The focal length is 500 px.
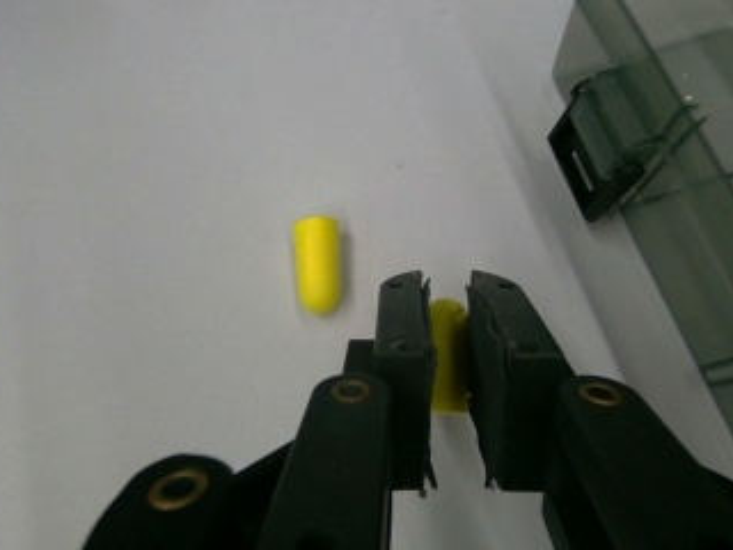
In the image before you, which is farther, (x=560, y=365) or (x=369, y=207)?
(x=369, y=207)

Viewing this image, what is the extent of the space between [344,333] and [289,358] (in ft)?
0.052

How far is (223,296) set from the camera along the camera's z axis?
14.0 cm

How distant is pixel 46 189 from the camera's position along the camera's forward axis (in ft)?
0.518

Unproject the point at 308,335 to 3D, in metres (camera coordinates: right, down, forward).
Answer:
(-0.015, 0.016, 0.133)

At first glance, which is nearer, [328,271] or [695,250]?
[695,250]

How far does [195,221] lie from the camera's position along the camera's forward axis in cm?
14.8

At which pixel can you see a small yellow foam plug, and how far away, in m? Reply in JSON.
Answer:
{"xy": [447, 349], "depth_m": 0.088}

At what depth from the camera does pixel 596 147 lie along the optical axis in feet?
0.375

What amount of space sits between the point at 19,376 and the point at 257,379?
6.6 centimetres

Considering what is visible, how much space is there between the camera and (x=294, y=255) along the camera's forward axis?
141 millimetres

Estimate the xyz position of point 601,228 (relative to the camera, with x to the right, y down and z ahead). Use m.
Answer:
(0.064, -0.013, 0.133)

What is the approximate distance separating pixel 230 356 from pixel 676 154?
115 millimetres

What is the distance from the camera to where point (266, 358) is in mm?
133

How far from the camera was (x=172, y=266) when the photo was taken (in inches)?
5.68

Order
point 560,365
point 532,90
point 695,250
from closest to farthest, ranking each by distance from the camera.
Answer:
point 560,365 → point 695,250 → point 532,90

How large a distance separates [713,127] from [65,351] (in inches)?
6.60

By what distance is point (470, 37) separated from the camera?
159mm
